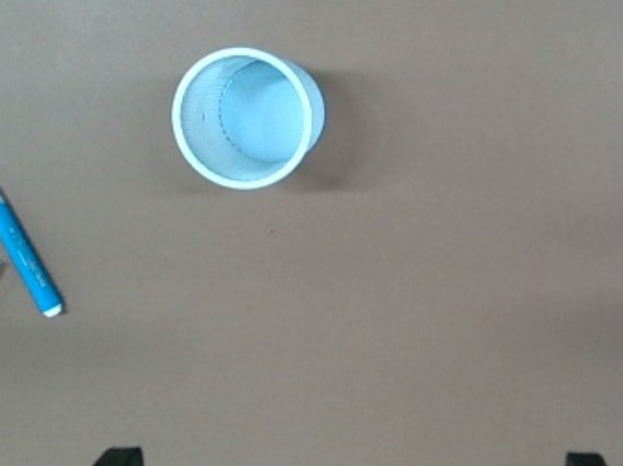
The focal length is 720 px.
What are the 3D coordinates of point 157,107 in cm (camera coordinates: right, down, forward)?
(-11.7, -9.7, 57.0)

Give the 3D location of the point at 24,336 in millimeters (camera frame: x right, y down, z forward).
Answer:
(-234, 85, 629)

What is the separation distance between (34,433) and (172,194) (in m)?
0.25

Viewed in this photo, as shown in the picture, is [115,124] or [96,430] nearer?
[115,124]

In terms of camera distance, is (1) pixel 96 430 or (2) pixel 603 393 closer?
(2) pixel 603 393

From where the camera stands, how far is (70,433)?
0.64 metres

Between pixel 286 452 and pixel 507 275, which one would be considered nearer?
pixel 507 275

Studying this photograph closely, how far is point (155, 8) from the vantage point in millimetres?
553

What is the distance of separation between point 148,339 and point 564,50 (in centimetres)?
40.7

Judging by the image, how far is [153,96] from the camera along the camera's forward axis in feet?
1.87

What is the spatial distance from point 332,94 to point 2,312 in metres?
0.33

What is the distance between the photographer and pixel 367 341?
0.59 meters

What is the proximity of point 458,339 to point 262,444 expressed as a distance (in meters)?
0.19

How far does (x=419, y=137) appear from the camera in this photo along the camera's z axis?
0.55 m

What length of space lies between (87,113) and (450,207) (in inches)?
11.51

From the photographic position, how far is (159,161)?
0.58 meters

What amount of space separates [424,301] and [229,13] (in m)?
0.27

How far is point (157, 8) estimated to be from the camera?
0.55 m

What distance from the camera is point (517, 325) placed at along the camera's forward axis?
56.8 centimetres

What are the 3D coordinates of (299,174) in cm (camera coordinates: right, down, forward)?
(-0.8, -4.6, 56.6)

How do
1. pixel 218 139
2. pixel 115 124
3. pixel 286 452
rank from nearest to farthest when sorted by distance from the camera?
pixel 218 139 → pixel 115 124 → pixel 286 452

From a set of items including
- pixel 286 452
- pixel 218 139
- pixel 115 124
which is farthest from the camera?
pixel 286 452

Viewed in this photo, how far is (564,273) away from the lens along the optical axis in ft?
1.81
